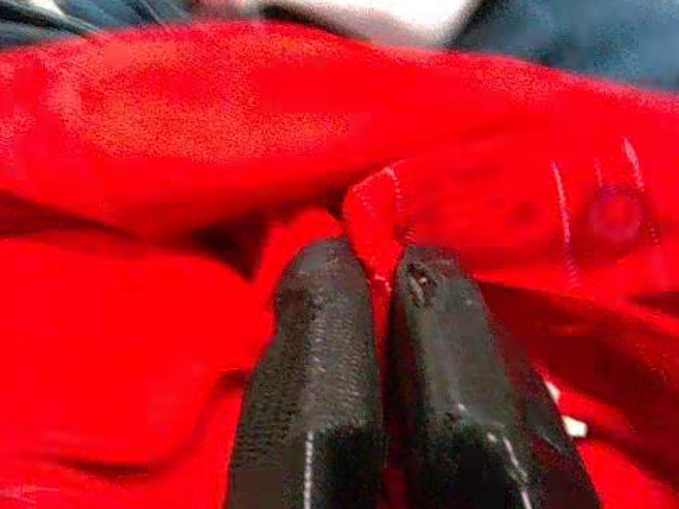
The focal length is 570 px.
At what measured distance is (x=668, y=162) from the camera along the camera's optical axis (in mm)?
100

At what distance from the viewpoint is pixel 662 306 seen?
9.7 centimetres

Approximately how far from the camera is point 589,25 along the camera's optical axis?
0.174 m

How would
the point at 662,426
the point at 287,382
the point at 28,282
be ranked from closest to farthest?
the point at 287,382
the point at 662,426
the point at 28,282

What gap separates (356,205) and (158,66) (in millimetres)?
61

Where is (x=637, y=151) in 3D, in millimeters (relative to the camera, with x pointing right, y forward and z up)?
(54, 101, 19)

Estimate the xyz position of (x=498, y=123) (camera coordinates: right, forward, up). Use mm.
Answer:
(29, 104, 24)

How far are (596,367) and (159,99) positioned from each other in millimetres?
99

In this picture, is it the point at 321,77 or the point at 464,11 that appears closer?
the point at 321,77

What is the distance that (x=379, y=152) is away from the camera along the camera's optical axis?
0.344ft

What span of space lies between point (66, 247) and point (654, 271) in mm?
121

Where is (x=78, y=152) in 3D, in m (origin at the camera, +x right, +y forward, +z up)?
(-0.054, 0.116, 0.021)

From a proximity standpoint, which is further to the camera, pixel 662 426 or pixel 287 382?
pixel 662 426

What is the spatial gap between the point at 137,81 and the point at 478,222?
3.15 inches

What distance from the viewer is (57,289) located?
0.123m

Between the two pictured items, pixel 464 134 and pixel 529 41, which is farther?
pixel 529 41

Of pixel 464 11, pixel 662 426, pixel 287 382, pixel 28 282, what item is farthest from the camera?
pixel 464 11

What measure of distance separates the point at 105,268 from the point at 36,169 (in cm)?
2.5

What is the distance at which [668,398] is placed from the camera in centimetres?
8.8

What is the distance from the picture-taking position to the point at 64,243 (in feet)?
0.421

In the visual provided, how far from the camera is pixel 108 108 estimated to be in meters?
0.120

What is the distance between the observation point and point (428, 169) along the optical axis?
0.104m

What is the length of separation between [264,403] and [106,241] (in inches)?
3.15
